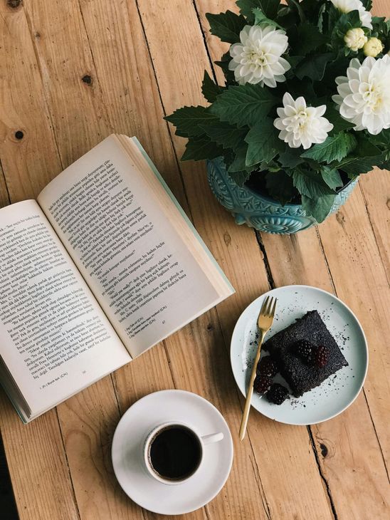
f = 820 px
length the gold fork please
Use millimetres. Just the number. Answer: 148
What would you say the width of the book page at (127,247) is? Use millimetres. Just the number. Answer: 112
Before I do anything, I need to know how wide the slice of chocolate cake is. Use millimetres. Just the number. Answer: 69
